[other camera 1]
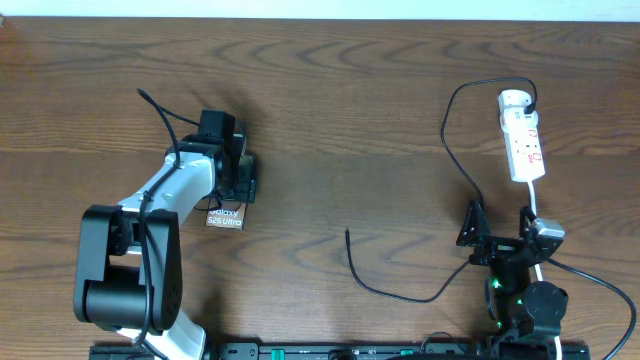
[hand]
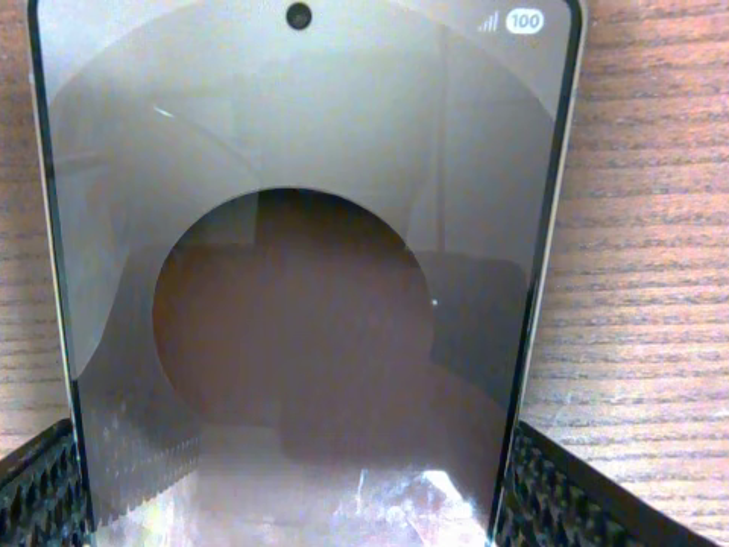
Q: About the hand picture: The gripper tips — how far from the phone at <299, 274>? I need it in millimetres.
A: around 38 millimeters
